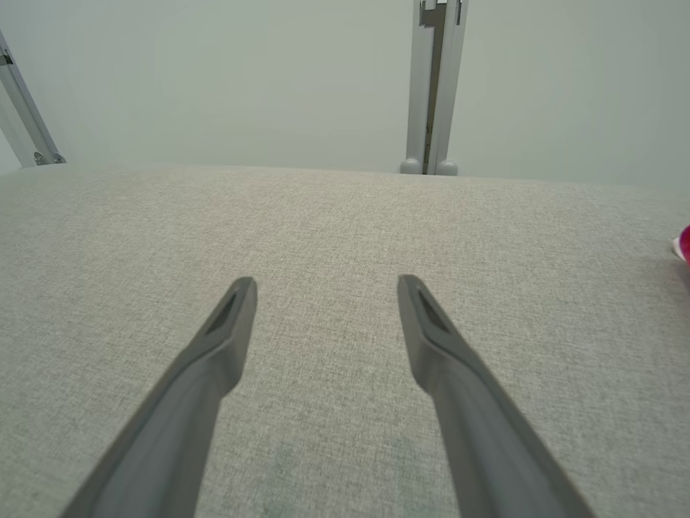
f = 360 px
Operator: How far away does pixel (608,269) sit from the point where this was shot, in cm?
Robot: 23.0
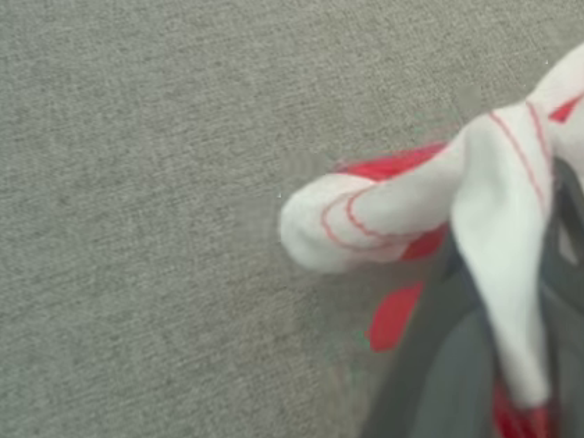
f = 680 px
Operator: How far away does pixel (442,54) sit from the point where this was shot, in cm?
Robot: 19.8
